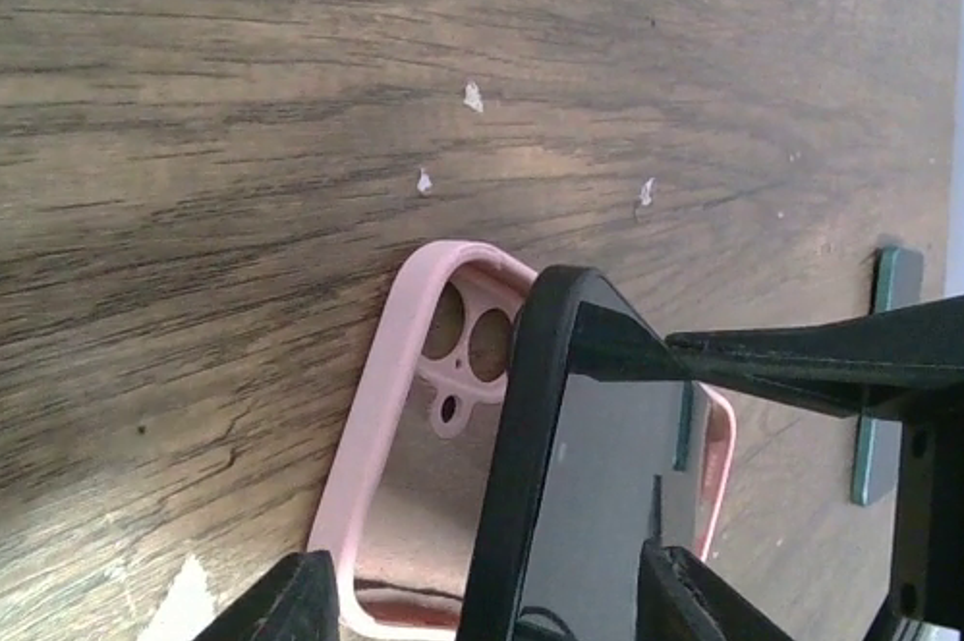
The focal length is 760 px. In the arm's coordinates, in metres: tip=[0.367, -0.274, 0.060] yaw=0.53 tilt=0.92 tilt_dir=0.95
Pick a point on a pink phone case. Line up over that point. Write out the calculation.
Pink phone case: pixel (404, 497)
Where the gripper would land: (470, 588)
Error right in the image ≈ 0.031 m, after correcting for the viewing angle (in raw pixels, the point is left of the landing spot)
Error up in the image ≈ -0.006 m, after correcting for the viewing angle (in raw pixels, the point is above the landing spot)
Image right, in the arm's axes = (cos(yaw), sin(yaw)) = (cos(0.53), sin(0.53)) = (0.863, 0.506)
Image up, in the arm's axes = (-sin(yaw), cos(yaw)) = (-0.506, 0.863)
Move = error right · image right + error up · image up = 0.031 · (0.863, 0.506) + (-0.006) · (-0.506, 0.863) = (0.030, 0.011) m
Goal = tip + move = (0.367, -0.274) + (0.030, 0.011) = (0.397, -0.263) m
Length of the move = √(0.030² + 0.011²) = 0.032 m
Lined up already (within 0.02 m)? 0.032 ≥ 0.02, so no
